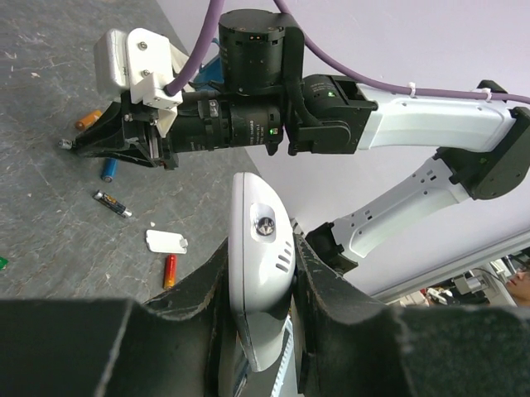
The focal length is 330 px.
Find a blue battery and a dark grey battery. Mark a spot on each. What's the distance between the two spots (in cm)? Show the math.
Blue battery: pixel (111, 163), depth ≈ 36.9 cm
Dark grey battery: pixel (108, 200), depth ≈ 33.7 cm
Difference in the image plane ≈ 4.4 cm
Depth difference = 36.9 − 33.7 = 3.2 cm
Total distance = √(difference in the image plane² + depth difference²) = √(4.4² + 3.2²) = 5.4 cm
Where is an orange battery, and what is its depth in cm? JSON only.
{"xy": [170, 275], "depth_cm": 36.2}
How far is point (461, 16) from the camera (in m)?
0.684
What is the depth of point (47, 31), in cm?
39.8
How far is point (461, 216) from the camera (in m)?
0.774
